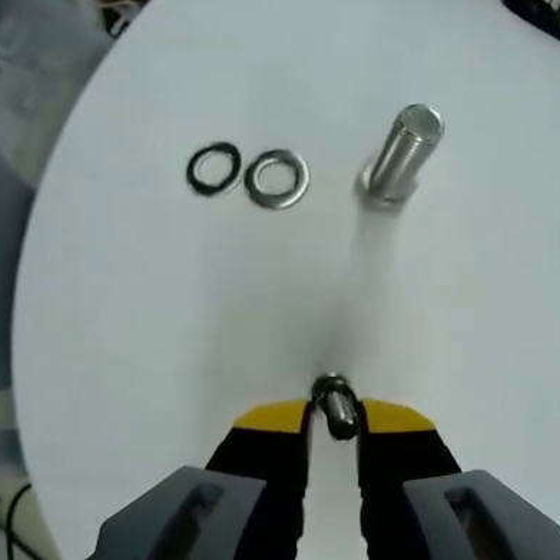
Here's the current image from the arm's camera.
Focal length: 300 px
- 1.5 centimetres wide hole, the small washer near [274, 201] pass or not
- Nope.
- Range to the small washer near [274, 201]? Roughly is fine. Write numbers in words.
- Sixteen centimetres.
